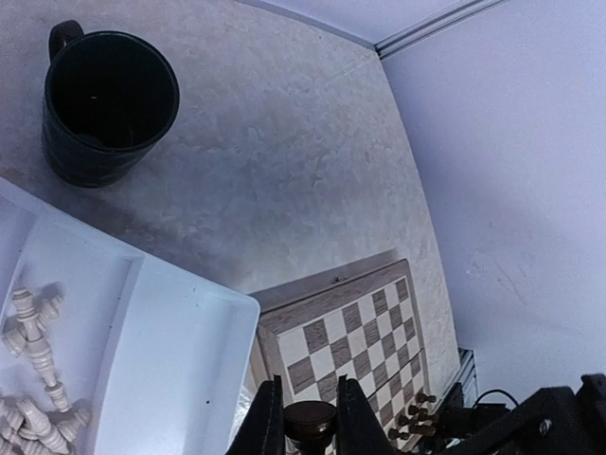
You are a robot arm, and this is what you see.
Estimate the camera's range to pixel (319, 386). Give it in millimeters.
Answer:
313 millimeters.
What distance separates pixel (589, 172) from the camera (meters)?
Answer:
0.462 meters.
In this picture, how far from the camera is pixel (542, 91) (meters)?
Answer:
0.493 meters.
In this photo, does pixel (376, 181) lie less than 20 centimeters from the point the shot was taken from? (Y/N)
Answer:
N.
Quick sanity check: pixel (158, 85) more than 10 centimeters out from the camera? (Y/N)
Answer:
Y.
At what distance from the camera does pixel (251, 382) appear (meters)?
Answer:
0.287 meters.
